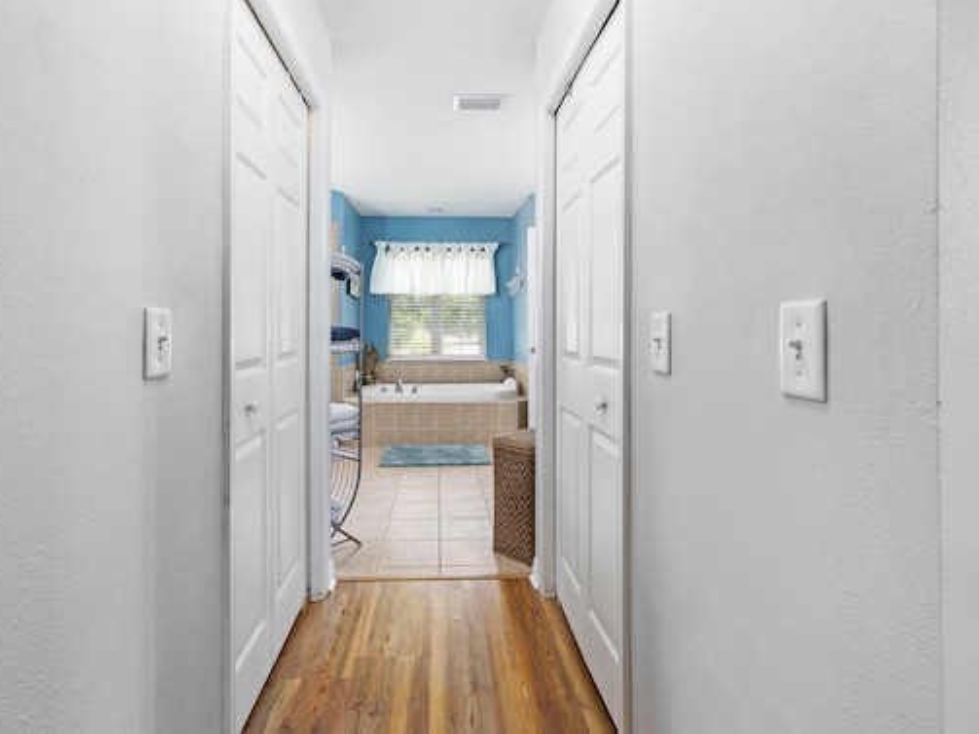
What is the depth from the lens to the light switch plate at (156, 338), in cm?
106.4
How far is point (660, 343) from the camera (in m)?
1.26
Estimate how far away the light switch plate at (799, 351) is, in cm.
75.3
